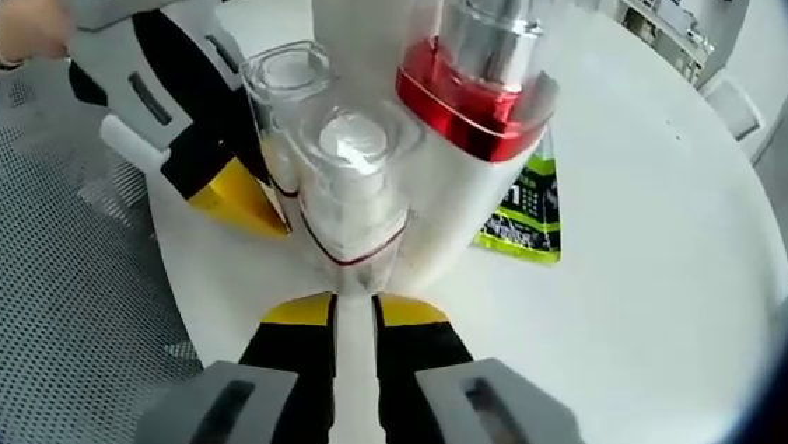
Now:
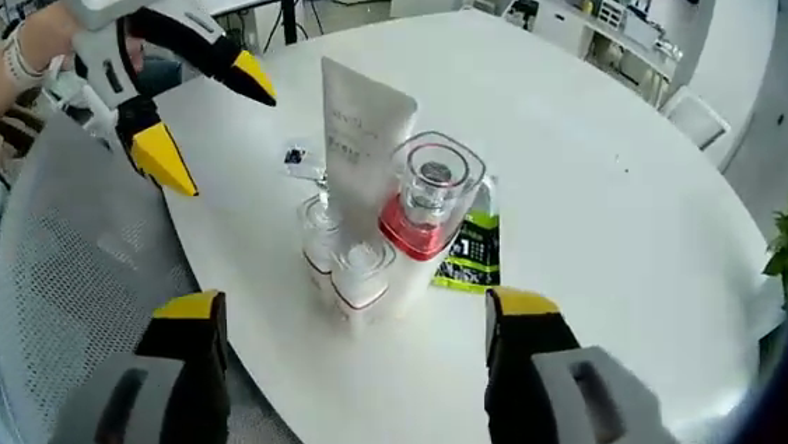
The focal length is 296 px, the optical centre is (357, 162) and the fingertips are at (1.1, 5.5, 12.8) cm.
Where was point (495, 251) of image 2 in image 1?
[553, 205]
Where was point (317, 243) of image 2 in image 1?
[271, 128]
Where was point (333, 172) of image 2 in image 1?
[324, 25]
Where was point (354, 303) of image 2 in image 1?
[341, 251]
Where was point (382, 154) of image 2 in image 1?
out of view
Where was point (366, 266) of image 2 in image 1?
[360, 157]
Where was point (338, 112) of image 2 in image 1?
out of view
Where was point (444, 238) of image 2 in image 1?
[526, 116]
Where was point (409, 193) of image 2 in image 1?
[461, 0]
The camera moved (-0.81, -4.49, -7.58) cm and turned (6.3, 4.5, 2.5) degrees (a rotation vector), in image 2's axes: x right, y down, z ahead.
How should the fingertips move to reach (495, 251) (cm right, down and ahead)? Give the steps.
Same point in image 1: (553, 205)
Lens distortion: too large to triangulate
Depth ≈ 26.7 cm
Right of the camera ≈ 14.0 cm
Down from the camera ≈ 9.0 cm
Offset = (right, down, depth) - fingertips = (14.0, 9.0, 26.7) - (1.1, 5.5, 12.8) = (12.9, 3.5, 13.9) cm
Between the fingers? no
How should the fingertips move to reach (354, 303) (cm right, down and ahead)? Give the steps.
Same point in image 1: (341, 251)
Lens distortion: small
With the camera's turn undone = (341, 251) rotated by (-6.3, -4.5, -2.5) degrees = (321, 290)
Parallax in x = 321 - 354 = -33 px
Pixels from centre = 321 - 357 = -36 px
Depth = (focal length · move right - pixels from centre · move ahead) / parallax = (296 · (-0.81) - (-36) · (-7.58)) / (-33) = (-239.76 - 272.88) / (-33) = -512.64 / (-33) = 15.5 cm
Right of the camera ≈ -0.2 cm
Down from the camera ≈ 8.0 cm
Offset = (right, down, depth) - fingertips = (-0.2, 8.0, 15.5) - (1.1, 5.5, 12.8) = (-1.3, 2.5, 2.7) cm
Between the fingers? no
